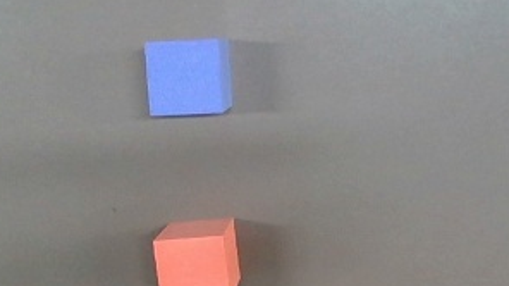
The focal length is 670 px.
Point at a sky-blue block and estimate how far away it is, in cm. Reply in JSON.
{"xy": [188, 69], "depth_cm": 53.6}
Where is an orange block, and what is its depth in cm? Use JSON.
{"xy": [195, 250], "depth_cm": 57.0}
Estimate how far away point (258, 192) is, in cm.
62.1
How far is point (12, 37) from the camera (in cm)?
59.9
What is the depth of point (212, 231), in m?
0.587
